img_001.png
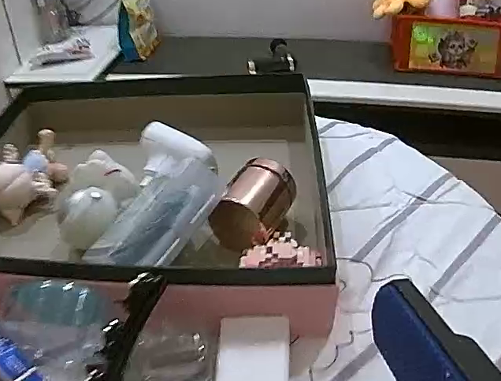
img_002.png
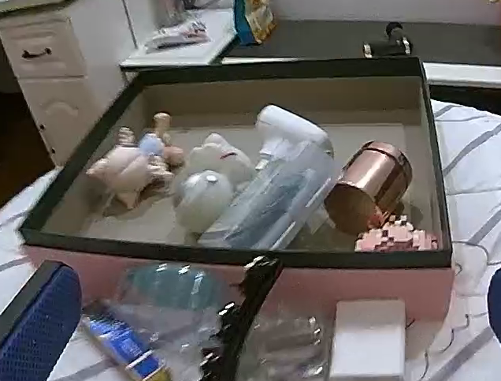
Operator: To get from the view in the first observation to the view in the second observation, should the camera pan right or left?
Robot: left
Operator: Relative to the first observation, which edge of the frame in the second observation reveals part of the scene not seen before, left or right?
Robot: left
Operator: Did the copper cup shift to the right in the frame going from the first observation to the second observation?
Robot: yes
